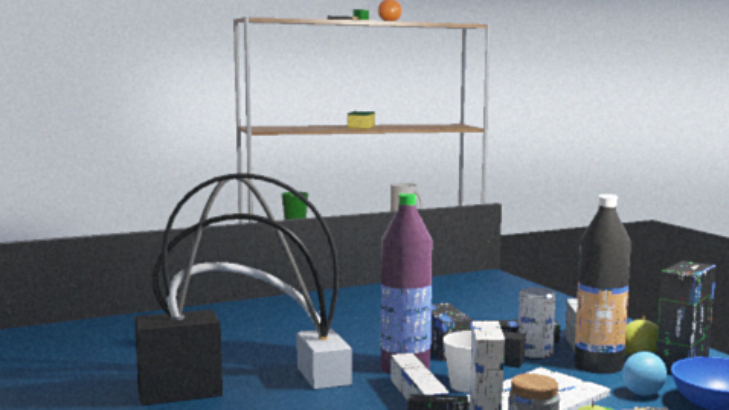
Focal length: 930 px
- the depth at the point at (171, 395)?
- 1.49 m.
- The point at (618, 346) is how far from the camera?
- 1.59 m.
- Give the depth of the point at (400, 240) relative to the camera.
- 1.57 m.
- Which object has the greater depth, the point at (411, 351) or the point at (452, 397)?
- The point at (411, 351).
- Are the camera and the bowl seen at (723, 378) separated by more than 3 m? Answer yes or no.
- No.
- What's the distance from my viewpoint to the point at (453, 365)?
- 1.51 m.
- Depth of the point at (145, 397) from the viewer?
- 1.47 m.
